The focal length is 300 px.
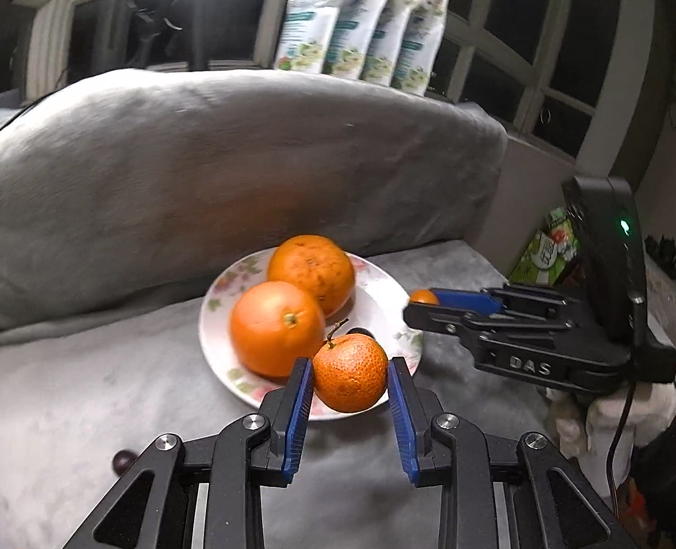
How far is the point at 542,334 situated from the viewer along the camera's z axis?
0.390 ft

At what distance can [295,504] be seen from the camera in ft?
0.467

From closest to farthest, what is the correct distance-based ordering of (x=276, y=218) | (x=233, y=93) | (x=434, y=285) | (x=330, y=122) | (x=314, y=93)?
(x=233, y=93) → (x=314, y=93) → (x=330, y=122) → (x=276, y=218) → (x=434, y=285)

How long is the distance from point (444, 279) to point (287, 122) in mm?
253

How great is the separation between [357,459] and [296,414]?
12.3cm

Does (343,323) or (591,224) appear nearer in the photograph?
(591,224)

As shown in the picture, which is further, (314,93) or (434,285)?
(434,285)

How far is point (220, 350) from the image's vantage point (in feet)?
0.640

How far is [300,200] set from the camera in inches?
10.12

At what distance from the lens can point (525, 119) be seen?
1.416m

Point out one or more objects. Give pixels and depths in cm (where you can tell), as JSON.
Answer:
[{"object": "dark plum", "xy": [122, 462]}, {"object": "stemmed mandarin", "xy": [350, 372], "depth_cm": 11.4}, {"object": "floral plate", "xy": [212, 307], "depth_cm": 22.1}]

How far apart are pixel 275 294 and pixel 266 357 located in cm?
3.8

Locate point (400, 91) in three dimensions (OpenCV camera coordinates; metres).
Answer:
(0.063, -0.191, 0.261)

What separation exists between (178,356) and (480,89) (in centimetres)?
166.0

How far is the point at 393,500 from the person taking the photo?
15.1 centimetres

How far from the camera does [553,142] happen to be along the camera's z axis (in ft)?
4.463

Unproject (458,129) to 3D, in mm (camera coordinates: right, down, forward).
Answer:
(137, -171, 295)

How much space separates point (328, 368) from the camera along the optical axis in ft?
0.384
